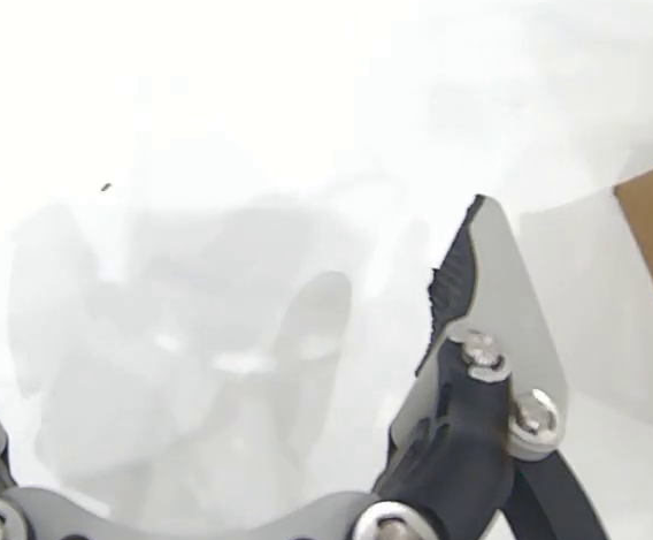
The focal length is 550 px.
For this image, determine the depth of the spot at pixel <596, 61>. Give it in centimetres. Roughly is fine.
20 cm
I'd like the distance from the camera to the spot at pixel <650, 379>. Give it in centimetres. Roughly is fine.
19 cm
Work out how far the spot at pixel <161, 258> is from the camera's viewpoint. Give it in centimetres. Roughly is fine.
16 cm
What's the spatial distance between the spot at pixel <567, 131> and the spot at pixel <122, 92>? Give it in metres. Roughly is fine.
0.15 m
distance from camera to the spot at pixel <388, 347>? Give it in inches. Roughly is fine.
7 in
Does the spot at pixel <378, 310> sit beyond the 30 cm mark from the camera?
No
